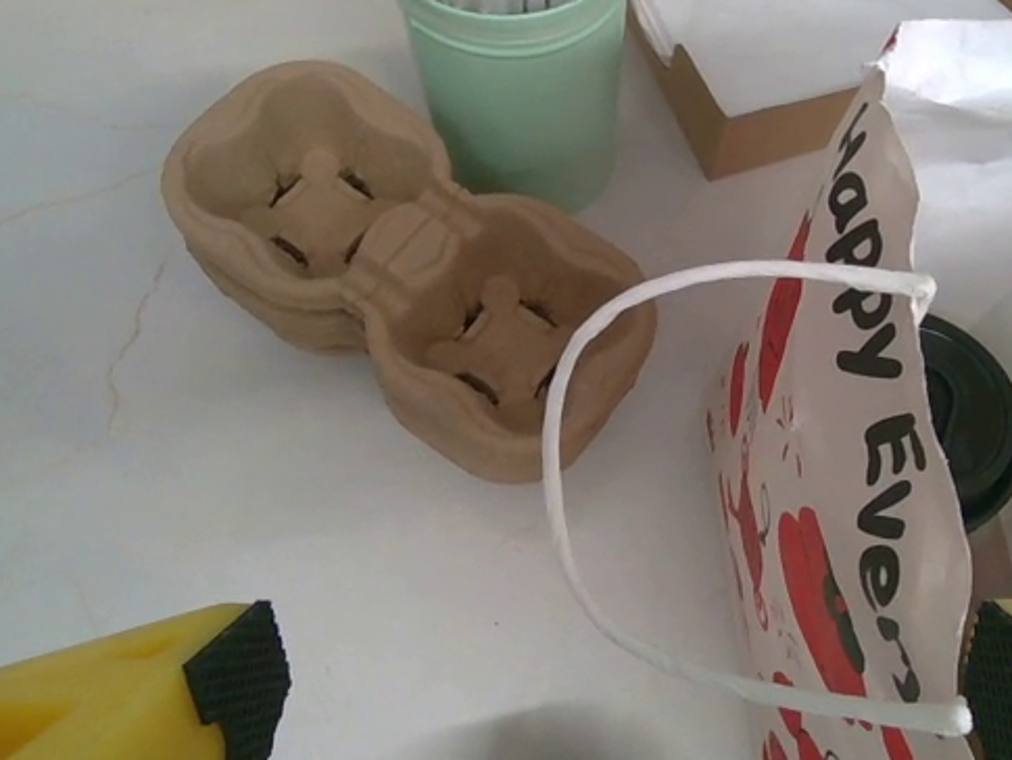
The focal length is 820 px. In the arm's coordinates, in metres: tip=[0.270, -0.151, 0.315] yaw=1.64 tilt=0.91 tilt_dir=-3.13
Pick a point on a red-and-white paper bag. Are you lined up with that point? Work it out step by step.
Red-and-white paper bag: at (839, 527)
Going straight down, the gripper lands at: (576, 715)
Error right in the picture ≈ 0.053 m
Error up in the picture ≈ 0.032 m
Picture right, in the arm's axes = (cos(yaw), sin(yaw)) = (cos(1.64), sin(1.64)) = (-0.069, 0.998)
Picture up, in the arm's axes = (-sin(yaw), cos(yaw)) = (-0.998, -0.069)
Move = error right × picture right + error up × picture up = 0.053 × (-0.069, 0.998) + 0.032 × (-0.998, -0.069) = (-0.036, 0.051) m
New position = tip + move = (0.270, -0.151) + (-0.036, 0.051) = (0.234, -0.100) m
Length of the move = √((-0.036)² + 0.051²) = 0.062 m
Lined up (within 0.02 m)? 0.062 ≥ 0.02, so no
